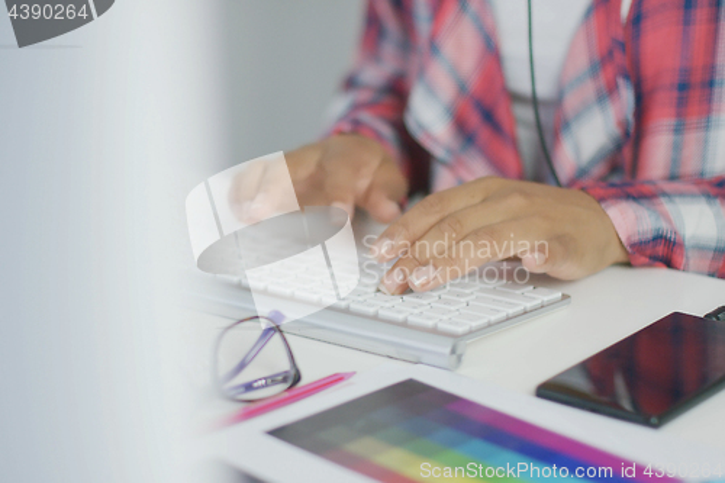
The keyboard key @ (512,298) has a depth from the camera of 666 millimeters.
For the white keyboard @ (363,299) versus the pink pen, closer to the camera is the pink pen.
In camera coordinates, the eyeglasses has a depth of 592 millimeters.
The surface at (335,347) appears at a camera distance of 617 millimeters.
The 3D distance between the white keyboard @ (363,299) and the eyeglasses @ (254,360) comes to 92 millimeters.
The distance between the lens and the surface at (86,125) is 391 millimeters.
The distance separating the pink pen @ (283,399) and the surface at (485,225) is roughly 248 millimeters.
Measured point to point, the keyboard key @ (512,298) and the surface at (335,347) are 131 millimeters apart.
